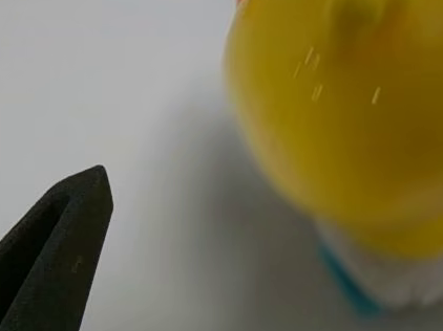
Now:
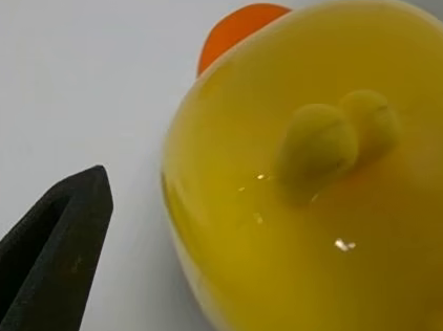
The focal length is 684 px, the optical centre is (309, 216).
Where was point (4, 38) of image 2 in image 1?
[35, 22]
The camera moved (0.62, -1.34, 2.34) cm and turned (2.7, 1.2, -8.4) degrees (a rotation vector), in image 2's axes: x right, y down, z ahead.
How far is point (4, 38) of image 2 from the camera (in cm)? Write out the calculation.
In image 1: (35, 22)
Lens distortion: small
Corrected for the turn = (35, 22) rotated by (-2.7, -1.2, 8.4) degrees = (51, 16)
Shift in x = 51 - 4 = 47 px
Pixels from centre = 51 - 309 = -258 px
Depth = (focal length * move right - pixels from centre * move ahead) / shift = (684 * 0.62 - (-258) * 2.34) / 47 = (424.08 - (-603.72)) / 47 = 1027.8 / 47 = 21.9 cm
